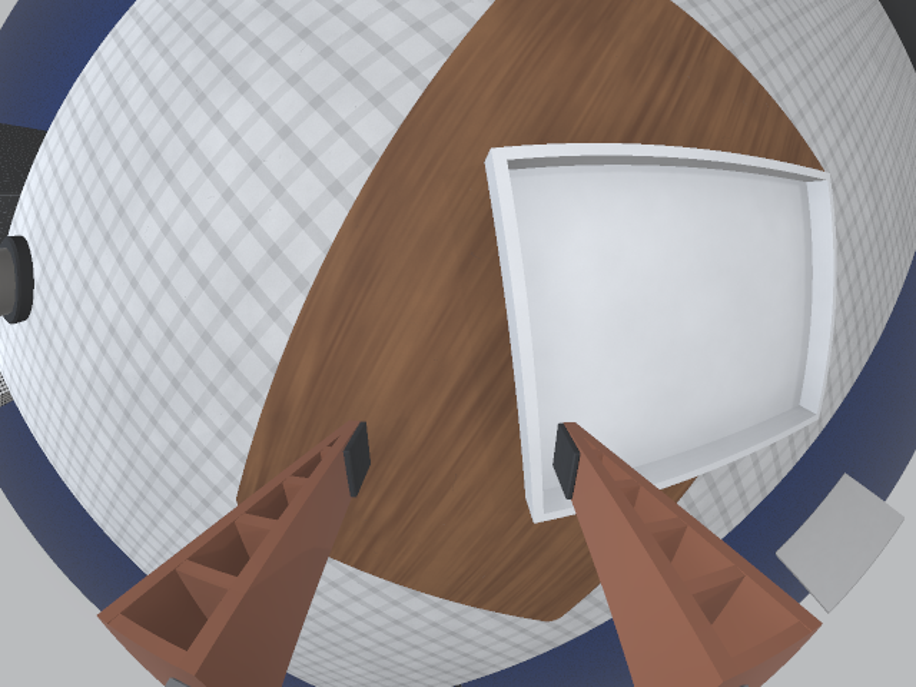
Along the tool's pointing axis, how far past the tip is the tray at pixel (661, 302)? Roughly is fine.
In the gripper's forward direction, the gap from the tips to the tray measures 8 cm.
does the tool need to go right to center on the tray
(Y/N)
Y
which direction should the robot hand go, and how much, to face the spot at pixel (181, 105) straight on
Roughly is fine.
In the wrist camera view, aligning the jaws with the spot at pixel (181, 105) takes a move of 18 cm left and 18 cm up.
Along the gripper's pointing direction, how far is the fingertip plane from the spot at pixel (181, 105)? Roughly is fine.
The fingertips would come level with the spot at pixel (181, 105) after a forward move of 7 cm.
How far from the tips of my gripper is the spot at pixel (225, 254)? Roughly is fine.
From the end effector fingertips to the spot at pixel (225, 254) it is 17 cm.
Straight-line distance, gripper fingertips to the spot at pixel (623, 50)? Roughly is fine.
The distance from the fingertips to the spot at pixel (623, 50) is 24 cm.
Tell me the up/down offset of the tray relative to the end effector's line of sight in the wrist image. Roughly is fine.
The up/down offset of the tray from the tool axis, in the gripper's own frame, is 4 cm up.
